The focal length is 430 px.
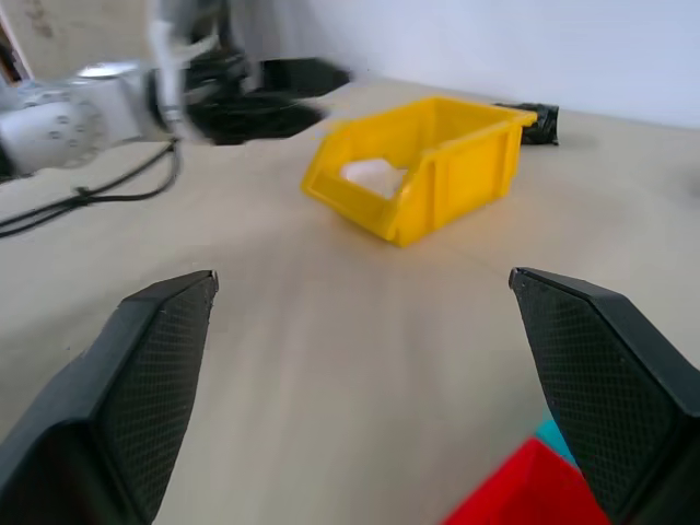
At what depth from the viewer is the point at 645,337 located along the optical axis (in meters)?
0.07

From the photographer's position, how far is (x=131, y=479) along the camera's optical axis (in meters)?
0.06

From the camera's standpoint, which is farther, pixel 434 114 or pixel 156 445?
pixel 434 114

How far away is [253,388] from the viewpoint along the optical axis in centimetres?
25.3

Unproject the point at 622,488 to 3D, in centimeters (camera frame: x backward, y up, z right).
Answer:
(-6.5, -3.4, 4.2)

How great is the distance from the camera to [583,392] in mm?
74

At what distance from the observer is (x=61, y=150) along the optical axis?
296 millimetres

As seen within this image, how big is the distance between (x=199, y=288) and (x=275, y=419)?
6.39 inches

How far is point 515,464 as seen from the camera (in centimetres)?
16.0

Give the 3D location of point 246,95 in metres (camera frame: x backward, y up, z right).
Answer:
(-0.300, 0.116, -0.068)

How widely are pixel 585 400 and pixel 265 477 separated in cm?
17.2

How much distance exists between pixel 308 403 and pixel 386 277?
0.420ft

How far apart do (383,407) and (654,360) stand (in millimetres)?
183

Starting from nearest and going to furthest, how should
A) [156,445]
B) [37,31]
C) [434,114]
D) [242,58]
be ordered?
[156,445]
[242,58]
[434,114]
[37,31]

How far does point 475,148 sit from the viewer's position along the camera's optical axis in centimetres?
35.5

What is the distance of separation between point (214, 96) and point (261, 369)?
0.18 metres

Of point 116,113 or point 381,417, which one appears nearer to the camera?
point 381,417

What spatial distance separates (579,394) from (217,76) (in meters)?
0.29

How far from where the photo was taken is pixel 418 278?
329 millimetres

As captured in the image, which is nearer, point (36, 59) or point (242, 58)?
point (242, 58)

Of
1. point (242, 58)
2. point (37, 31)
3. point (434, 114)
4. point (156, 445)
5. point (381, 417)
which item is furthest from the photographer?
point (37, 31)

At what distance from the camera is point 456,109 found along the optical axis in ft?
1.52

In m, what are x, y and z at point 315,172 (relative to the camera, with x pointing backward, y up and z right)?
(-0.420, 0.088, -0.028)
